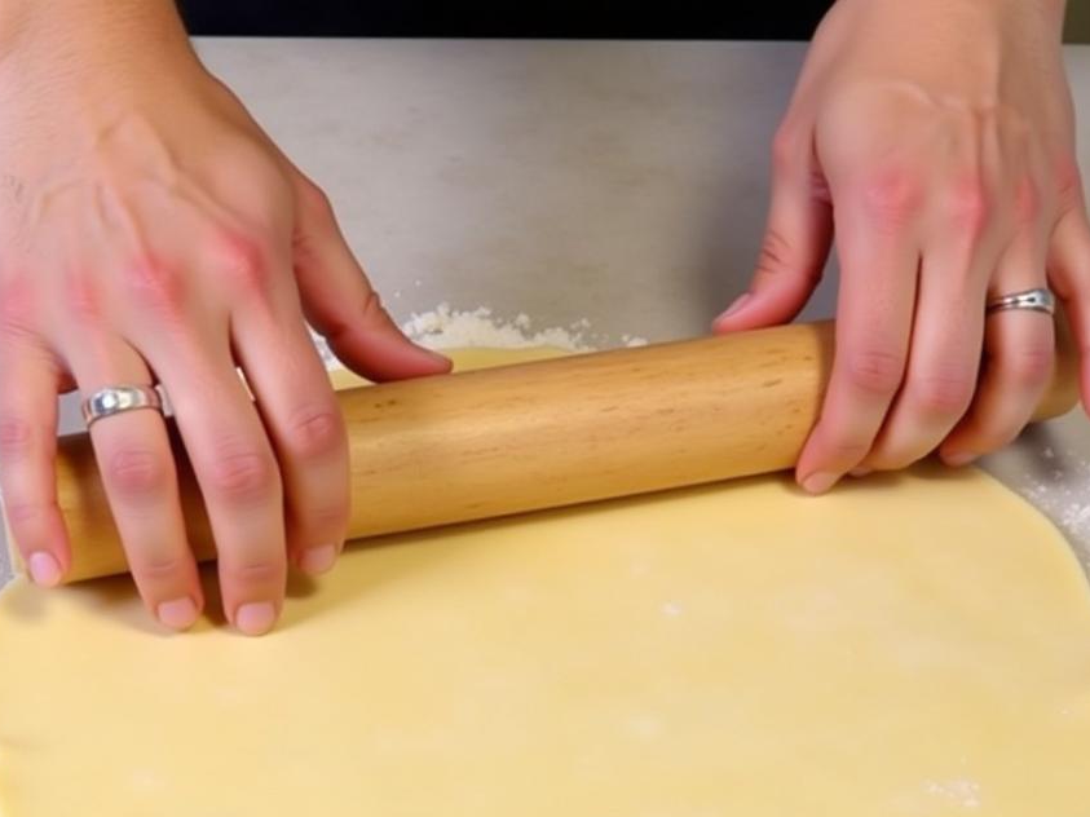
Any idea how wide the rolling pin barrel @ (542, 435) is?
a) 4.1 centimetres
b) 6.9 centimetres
a

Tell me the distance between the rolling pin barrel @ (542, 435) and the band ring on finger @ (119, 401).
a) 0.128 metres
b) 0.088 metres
a

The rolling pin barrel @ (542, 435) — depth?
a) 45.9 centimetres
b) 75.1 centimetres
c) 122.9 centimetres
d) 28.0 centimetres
b

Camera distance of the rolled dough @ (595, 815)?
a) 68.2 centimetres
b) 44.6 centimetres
a

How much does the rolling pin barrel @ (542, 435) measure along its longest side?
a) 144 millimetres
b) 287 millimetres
b

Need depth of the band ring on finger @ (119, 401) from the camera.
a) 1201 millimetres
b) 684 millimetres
b

